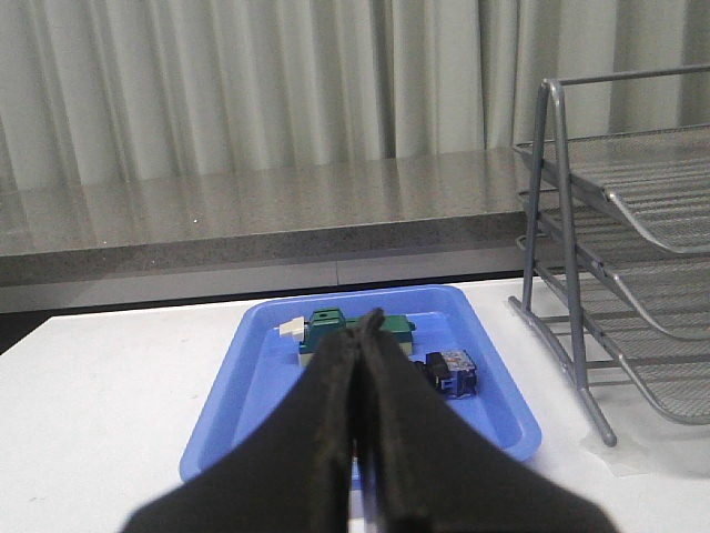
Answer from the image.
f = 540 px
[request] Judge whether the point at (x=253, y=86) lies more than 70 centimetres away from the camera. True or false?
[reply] true
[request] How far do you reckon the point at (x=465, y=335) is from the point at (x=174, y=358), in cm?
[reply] roughly 32.7 centimetres
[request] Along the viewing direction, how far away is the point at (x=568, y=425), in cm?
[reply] roughly 44.1 centimetres
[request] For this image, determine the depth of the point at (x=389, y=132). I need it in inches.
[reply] roughly 50.6 inches
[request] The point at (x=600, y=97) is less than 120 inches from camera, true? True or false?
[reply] true
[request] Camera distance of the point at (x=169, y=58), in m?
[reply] roughly 1.232 metres
